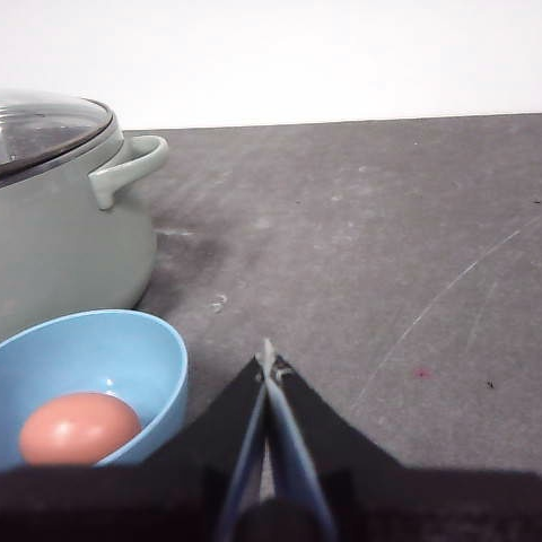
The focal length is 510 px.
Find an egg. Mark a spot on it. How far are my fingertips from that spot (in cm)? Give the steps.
Where the fingertips would meet: at (268, 367), depth ≈ 13.4 cm
Egg: at (77, 428), depth ≈ 24.7 cm
Forward = object depth − fingertip depth = 24.7 − 13.4 = 11.3 cm
Right of the fingertips ≈ -9.2 cm
Down from the fingertips ≈ 5.1 cm
Distance = √(forward² + right² + down²) = √(11.3² + (-9.2)² + 5.1²) = 15.4 cm
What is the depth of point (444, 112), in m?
0.712
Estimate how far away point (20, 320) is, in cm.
29.3
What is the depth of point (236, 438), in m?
0.087
